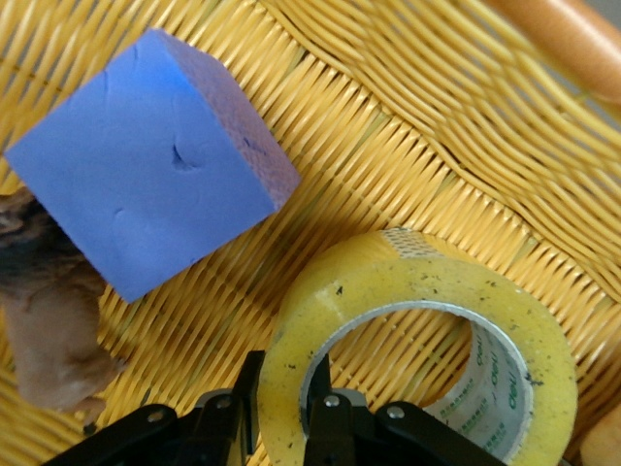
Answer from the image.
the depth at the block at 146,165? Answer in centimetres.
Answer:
10.5 cm.
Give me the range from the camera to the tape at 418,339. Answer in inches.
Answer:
6.9 in.
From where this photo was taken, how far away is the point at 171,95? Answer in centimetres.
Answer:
10.2 cm.
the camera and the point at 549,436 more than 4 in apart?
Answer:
Yes.
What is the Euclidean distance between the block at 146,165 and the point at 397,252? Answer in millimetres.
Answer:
81 mm.
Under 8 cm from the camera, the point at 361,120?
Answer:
No.
